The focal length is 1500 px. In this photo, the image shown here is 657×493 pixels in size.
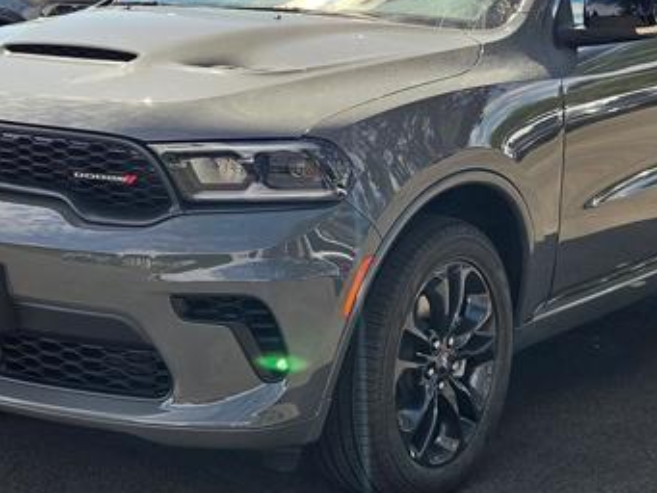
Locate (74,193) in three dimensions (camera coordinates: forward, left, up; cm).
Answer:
(377, 64, 13)

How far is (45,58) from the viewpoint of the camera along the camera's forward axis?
4198 mm

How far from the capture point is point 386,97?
13.1ft

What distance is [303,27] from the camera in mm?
4498

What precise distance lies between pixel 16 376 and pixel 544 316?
169cm

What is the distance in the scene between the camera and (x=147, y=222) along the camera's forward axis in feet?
12.1

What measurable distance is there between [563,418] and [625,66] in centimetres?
120

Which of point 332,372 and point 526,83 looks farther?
point 526,83

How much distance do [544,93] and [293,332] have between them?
1293 millimetres

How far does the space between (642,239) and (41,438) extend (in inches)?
83.0

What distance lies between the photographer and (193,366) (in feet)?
12.1

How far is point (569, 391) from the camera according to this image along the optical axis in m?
5.39

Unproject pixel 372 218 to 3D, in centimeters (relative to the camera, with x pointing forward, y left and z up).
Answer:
(381, -11, 7)

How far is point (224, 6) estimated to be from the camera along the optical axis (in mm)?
4998

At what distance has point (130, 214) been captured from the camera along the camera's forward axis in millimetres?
3710

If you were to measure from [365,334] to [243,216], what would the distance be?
19.3 inches

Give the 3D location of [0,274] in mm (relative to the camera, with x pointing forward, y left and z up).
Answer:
(3754, 816, -69)

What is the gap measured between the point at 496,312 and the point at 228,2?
4.82 feet

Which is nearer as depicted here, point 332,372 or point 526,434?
point 332,372

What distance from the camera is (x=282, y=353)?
3.68 meters
